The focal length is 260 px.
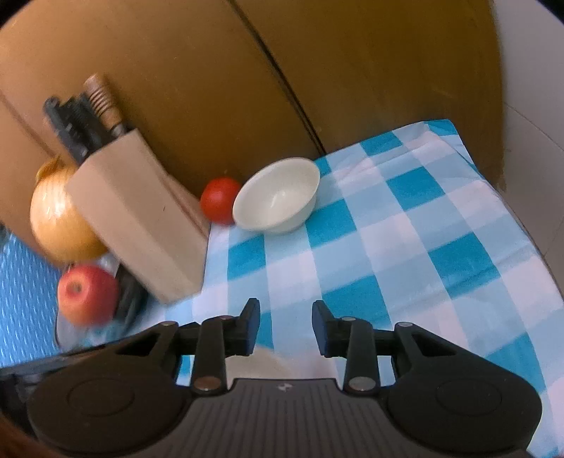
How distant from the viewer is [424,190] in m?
0.26

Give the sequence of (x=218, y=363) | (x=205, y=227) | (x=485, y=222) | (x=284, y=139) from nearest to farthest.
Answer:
1. (x=218, y=363)
2. (x=485, y=222)
3. (x=284, y=139)
4. (x=205, y=227)

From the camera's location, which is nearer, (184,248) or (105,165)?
(105,165)

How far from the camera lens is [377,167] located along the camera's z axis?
0.32 meters

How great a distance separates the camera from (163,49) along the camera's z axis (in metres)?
0.24

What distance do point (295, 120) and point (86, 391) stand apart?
373 millimetres

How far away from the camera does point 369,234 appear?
0.27 m

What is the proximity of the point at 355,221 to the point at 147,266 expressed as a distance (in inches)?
10.18

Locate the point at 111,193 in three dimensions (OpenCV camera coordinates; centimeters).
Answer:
(-19.0, -5.6, 23.9)

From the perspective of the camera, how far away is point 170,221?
1.045ft

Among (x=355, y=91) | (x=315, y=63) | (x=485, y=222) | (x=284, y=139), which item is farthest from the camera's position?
(x=284, y=139)

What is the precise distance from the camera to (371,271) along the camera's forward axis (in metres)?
0.24

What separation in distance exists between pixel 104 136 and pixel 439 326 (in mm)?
433

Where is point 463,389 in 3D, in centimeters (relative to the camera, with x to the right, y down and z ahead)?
(4.4, 3.6, 4.6)

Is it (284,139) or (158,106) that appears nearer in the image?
(158,106)

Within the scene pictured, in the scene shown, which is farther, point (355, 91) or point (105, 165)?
point (355, 91)

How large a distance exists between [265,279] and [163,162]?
24.4cm

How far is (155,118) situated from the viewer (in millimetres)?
308

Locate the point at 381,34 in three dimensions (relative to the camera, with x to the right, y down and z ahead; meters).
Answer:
(0.125, -0.272, 0.241)

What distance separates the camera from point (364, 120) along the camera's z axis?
34.1cm

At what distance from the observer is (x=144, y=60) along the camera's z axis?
9.56 inches

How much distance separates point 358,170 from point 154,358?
0.33m

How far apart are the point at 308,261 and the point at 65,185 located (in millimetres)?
305
